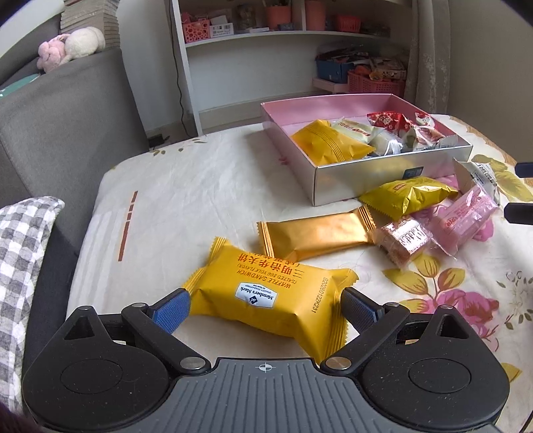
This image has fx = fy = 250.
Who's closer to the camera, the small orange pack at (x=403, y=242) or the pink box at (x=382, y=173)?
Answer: The small orange pack.
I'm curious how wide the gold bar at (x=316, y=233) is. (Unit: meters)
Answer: 0.034 m.
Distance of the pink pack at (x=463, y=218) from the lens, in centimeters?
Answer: 17.7 cm.
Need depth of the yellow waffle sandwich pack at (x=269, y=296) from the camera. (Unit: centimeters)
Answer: 13.8 cm.
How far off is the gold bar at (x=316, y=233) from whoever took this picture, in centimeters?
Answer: 20.4 cm.
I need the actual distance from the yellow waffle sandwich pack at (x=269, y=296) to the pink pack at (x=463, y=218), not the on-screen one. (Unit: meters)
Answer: 0.190 m.
